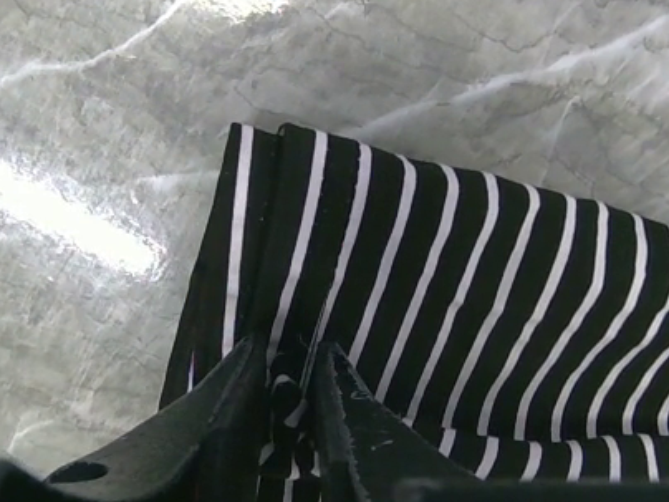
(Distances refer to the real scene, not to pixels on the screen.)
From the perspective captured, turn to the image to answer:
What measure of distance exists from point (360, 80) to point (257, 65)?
2.3 centimetres

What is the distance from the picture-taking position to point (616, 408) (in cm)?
16.9

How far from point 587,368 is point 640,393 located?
1.8 cm

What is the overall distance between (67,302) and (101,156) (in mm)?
37

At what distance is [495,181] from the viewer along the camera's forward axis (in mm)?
153

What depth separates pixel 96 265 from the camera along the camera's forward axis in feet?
0.51

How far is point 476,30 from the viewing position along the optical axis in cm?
14.8

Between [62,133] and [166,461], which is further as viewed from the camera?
[62,133]

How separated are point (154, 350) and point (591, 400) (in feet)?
0.37

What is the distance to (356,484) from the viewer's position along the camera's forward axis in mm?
70

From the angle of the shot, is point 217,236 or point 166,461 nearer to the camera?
point 166,461

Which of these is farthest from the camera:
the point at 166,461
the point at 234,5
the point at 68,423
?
the point at 68,423

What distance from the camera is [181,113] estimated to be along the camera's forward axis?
14.7cm

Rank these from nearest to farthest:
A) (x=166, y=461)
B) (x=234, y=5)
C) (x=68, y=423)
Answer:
(x=166, y=461) → (x=234, y=5) → (x=68, y=423)

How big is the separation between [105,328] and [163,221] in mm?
31

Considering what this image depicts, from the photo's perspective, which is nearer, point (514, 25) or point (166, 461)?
point (166, 461)

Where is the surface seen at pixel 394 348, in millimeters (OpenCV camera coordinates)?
(15, 24, 158)

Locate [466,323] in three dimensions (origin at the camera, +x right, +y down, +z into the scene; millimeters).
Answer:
(32, 18, 158)

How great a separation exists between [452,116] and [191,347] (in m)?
0.08

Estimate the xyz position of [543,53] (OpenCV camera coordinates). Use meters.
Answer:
(0.048, -0.045, 0.151)

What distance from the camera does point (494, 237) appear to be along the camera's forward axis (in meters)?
0.15

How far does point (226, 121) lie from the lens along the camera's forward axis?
148mm

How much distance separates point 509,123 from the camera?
155 millimetres
